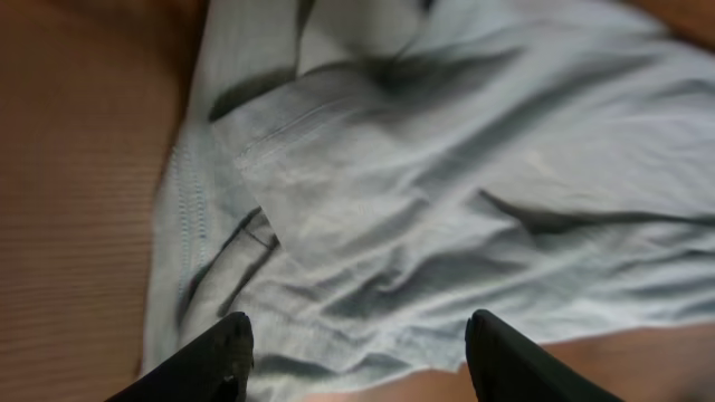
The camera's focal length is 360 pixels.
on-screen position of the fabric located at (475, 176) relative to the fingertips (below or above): Above.
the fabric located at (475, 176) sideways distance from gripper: 60 millimetres to the right.
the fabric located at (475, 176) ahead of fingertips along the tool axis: 105 millimetres.
